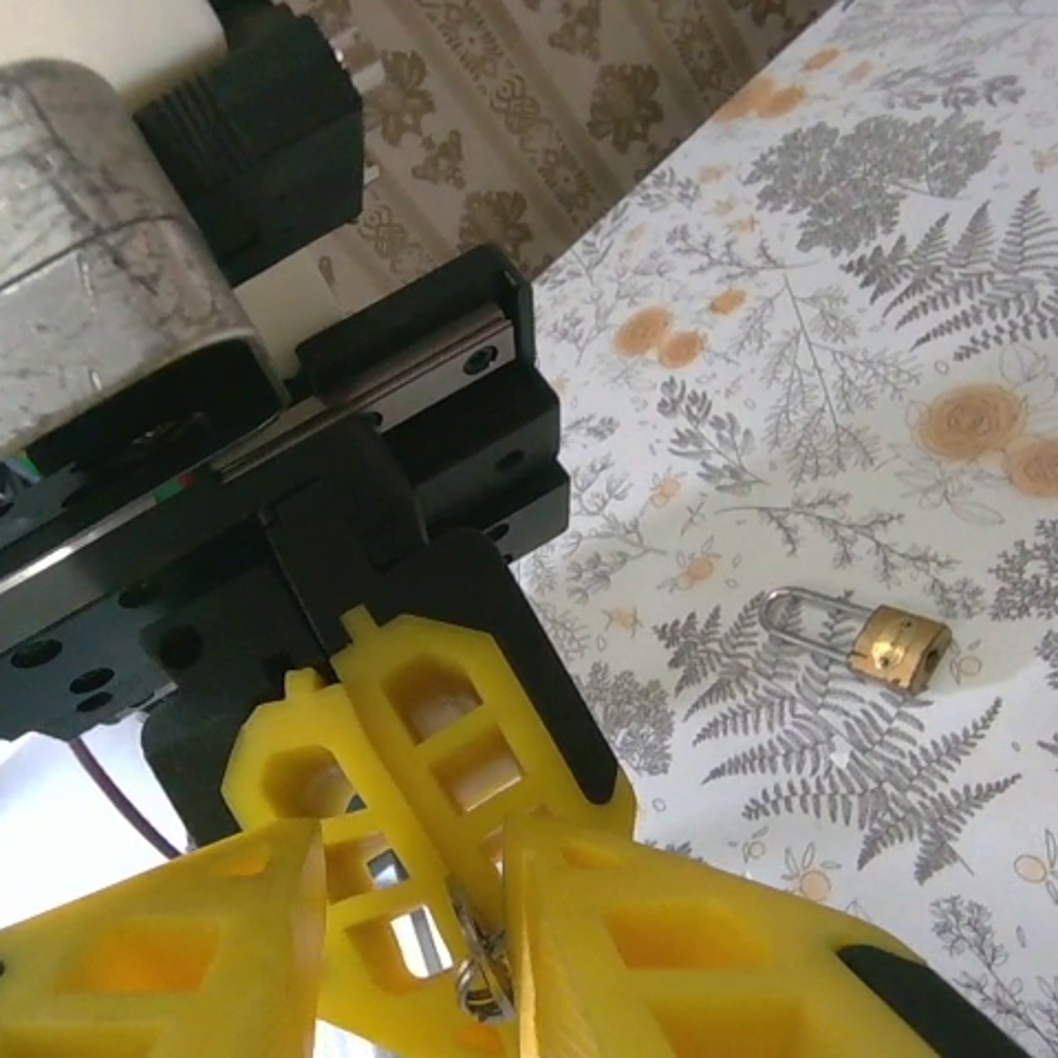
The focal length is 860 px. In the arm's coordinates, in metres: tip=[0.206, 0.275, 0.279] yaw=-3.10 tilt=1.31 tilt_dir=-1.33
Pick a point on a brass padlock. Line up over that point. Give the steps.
Brass padlock: at (893, 640)
Going straight down, the gripper lands at: (414, 856)
Gap right in the image ≈ 0.047 m
Gap up in the image ≈ 0.162 m
Image right, in the arm's axes = (cos(yaw), sin(yaw)) = (cos(-3.10), sin(-3.10)) = (-0.999, -0.042)
Image up, in the arm's axes = (-sin(yaw), cos(yaw)) = (0.042, -0.999)
Move = gap right * image right + gap up * image up = 0.047 * (-0.999, -0.042) + 0.162 * (0.042, -0.999) = (-0.040, -0.164) m
New position = tip + move = (0.206, 0.275) + (-0.040, -0.164) = (0.166, 0.111) m
Length of the move = sqrt((-0.040)^2 + (-0.164)^2) = 0.169 m
Already lined up (within 0.02 m)? 0.169 >= 0.02, so no
